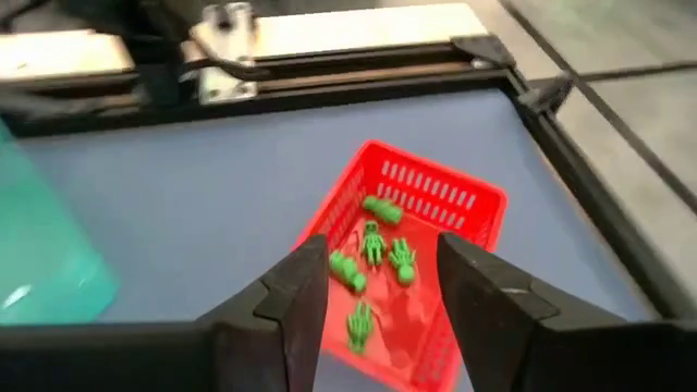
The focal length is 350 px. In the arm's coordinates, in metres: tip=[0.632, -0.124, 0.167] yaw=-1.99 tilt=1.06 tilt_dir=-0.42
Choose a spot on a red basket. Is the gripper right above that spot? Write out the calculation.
Red basket: at (436, 201)
Spot straight below the gripper: (361, 365)
Offset right in the picture: about 0.063 m
Offset up in the picture: about 0.124 m
Picture right, in the arm's axes = (cos(yaw), sin(yaw)) = (cos(-1.99), sin(-1.99)) = (-0.407, -0.913)
Picture up, in the arm's axes = (-sin(yaw), cos(yaw)) = (0.913, -0.407)
Move = offset right * picture right + offset up * picture up = 0.063 * (-0.407, -0.913) + 0.124 * (0.913, -0.407) = (0.088, -0.108) m
Target = tip + move = (0.632, -0.124) + (0.088, -0.108) = (0.720, -0.232) m
Distance to move = sqrt(0.088^2 + (-0.108)^2) = 0.139 m
Lined up (within 0.02 m)? 0.139 >= 0.02, so no
